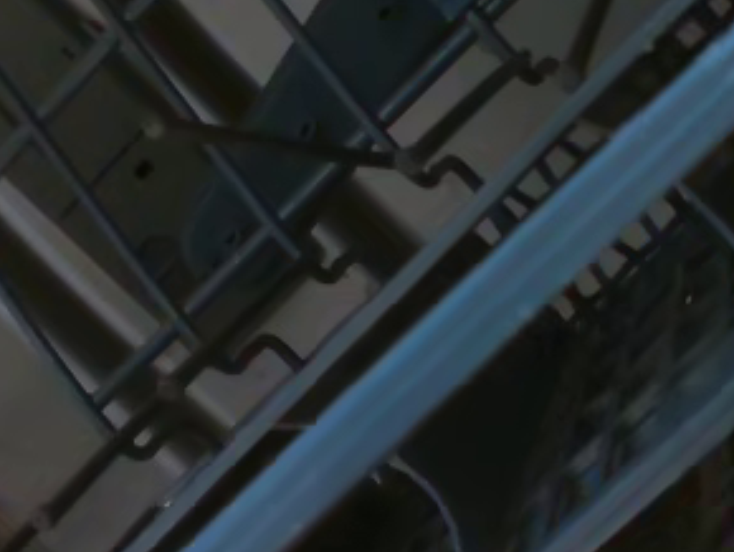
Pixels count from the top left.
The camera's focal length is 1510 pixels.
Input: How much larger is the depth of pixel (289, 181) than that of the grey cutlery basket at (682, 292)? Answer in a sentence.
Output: The range offset of pixel (289, 181) beyond the grey cutlery basket at (682, 292) is 3.4 inches.
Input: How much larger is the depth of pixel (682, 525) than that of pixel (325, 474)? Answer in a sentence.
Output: The range offset of pixel (682, 525) beyond pixel (325, 474) is 6.4 inches.
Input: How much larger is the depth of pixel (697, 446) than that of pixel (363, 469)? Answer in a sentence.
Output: The range offset of pixel (697, 446) beyond pixel (363, 469) is 3.0 inches.
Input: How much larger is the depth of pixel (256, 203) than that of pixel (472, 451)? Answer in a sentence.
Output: The range offset of pixel (256, 203) beyond pixel (472, 451) is 3.8 inches.
